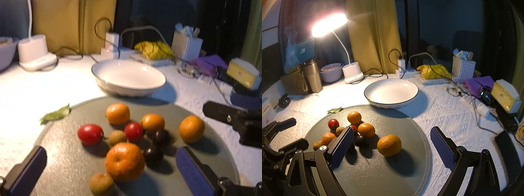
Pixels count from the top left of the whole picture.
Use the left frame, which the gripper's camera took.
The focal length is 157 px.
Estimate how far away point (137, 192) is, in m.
0.154
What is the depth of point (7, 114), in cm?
22.8
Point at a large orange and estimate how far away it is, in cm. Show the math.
Pixel: (125, 162)
Opposite edges: (104, 163), (144, 160)
Apparent span = √((144 - 104)² + (163 - 160)²) = 40 px
True span ≈ 4.2 cm
Depth = focal length · true span / apparent span = 157 · 4.2 / 40 = 16.5 cm
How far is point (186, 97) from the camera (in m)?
0.352
